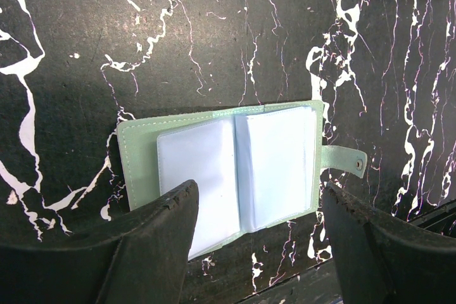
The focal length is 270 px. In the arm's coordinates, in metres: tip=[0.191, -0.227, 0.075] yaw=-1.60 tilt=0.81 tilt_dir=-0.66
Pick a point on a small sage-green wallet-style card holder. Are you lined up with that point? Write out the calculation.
Small sage-green wallet-style card holder: pixel (249, 150)
Spot straight below the gripper: (220, 163)
Gap right in the image ≈ 0.021 m
Gap up in the image ≈ 0.009 m
Image right, in the arm's axes = (cos(yaw), sin(yaw)) = (cos(-1.60), sin(-1.60)) = (-0.029, -1.000)
Image up, in the arm's axes = (-sin(yaw), cos(yaw)) = (1.000, -0.029)
Move = gap right × image right + gap up × image up = 0.021 × (-0.029, -1.000) + 0.009 × (1.000, -0.029) = (0.008, -0.021) m
Goal = tip + move = (0.191, -0.227) + (0.008, -0.021) = (0.199, -0.248) m
Length of the move = √(0.008² + (-0.021)²) = 0.022 m
Lined up (within 0.02 m)? 0.022 ≥ 0.02, so no
